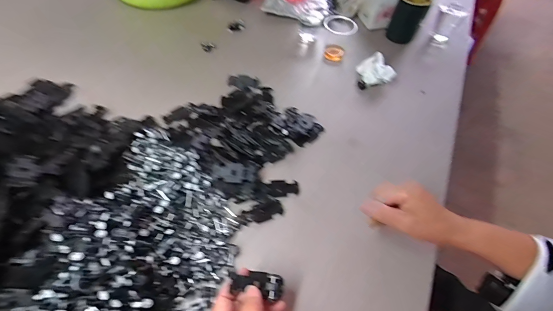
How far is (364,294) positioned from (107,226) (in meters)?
0.34

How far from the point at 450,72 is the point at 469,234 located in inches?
19.53

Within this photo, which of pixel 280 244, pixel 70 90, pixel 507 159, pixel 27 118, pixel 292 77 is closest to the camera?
pixel 280 244

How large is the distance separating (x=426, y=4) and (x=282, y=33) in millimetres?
333

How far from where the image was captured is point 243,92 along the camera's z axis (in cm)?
57.1

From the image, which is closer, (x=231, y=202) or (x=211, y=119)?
(x=231, y=202)

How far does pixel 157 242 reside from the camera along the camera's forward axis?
37.7 centimetres

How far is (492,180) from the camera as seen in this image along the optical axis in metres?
1.44

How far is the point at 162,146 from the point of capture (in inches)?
18.62

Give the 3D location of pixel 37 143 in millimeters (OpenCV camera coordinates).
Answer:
(-358, -18, 424)

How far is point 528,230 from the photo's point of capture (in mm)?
1345

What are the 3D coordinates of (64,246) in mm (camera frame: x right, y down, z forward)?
(-243, 105, 324)

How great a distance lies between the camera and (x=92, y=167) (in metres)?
0.41

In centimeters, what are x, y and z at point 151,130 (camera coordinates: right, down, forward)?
(-21.4, -4.2, 48.4)

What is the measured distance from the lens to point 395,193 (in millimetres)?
367

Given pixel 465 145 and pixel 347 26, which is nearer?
pixel 347 26

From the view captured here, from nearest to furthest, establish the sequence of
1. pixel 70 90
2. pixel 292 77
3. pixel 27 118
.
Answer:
1. pixel 27 118
2. pixel 70 90
3. pixel 292 77

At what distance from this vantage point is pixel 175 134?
19.55 inches

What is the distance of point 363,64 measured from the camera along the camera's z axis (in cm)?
61.9

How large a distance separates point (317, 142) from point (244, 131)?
131mm

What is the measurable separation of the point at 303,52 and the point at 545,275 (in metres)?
0.58

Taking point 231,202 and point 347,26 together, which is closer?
point 231,202
